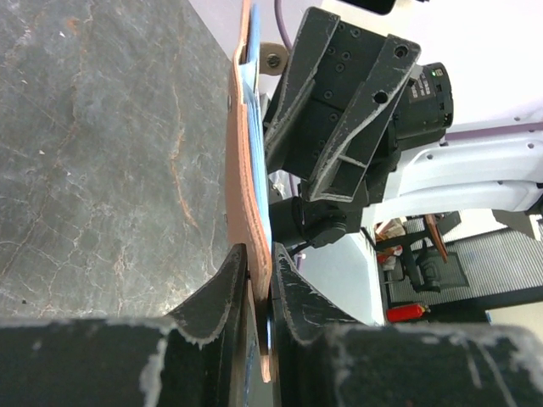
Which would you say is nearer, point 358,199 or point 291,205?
point 358,199

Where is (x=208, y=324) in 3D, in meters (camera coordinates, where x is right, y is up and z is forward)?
(-0.012, -0.023, 0.071)

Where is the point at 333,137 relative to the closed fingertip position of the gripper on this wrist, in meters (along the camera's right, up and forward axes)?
(0.037, 0.053, 0.042)

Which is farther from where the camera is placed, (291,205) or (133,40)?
(291,205)

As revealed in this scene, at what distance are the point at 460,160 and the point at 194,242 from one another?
0.914ft

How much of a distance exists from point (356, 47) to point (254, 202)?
152mm

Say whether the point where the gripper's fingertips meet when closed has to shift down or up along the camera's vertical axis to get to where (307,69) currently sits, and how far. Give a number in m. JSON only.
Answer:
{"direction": "up", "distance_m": 0.097}

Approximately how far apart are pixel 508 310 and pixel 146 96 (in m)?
4.103

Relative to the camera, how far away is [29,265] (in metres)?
0.233

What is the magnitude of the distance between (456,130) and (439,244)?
323.1 cm

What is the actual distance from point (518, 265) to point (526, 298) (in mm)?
352

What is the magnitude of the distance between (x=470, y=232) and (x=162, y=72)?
4374mm

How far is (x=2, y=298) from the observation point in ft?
0.701

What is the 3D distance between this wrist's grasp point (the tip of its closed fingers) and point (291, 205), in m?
0.326

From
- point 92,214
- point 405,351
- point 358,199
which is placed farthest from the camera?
point 358,199

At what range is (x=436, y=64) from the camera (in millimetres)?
299

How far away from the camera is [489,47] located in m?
0.607

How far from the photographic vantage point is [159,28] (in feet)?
1.495

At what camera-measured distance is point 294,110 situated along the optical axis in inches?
8.09

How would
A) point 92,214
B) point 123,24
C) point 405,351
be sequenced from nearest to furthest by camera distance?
point 405,351 → point 92,214 → point 123,24

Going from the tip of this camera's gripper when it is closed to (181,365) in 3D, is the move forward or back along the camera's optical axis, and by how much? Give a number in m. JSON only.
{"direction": "back", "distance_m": 0.117}

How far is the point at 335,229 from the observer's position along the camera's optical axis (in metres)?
0.429

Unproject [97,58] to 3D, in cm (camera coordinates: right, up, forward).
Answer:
(-16.6, 13.8, 34.3)

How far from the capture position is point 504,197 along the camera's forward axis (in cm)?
40.1

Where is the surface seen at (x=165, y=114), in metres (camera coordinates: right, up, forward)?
(-0.120, 0.101, 0.409)

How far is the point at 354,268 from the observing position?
824 millimetres

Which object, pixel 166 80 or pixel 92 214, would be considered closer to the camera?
pixel 92 214
